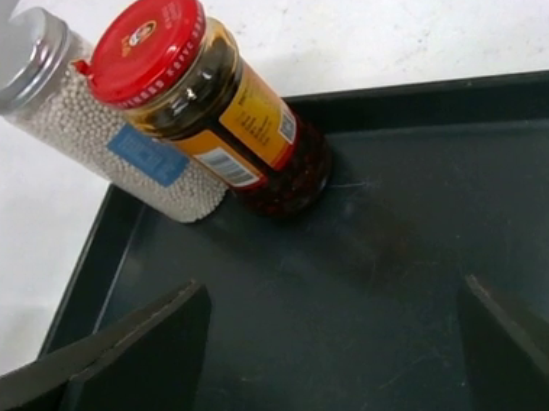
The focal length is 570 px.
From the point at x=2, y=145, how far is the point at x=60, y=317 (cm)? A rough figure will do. 29 centimetres
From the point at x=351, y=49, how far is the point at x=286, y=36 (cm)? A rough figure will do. 7 centimetres
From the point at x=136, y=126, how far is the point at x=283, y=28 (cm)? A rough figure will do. 20 centimetres
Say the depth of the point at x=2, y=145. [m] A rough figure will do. Around 0.62 metres.
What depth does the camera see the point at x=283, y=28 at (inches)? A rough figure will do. I'd say 18 inches.
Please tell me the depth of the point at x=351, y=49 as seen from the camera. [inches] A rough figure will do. Roughly 15 inches.
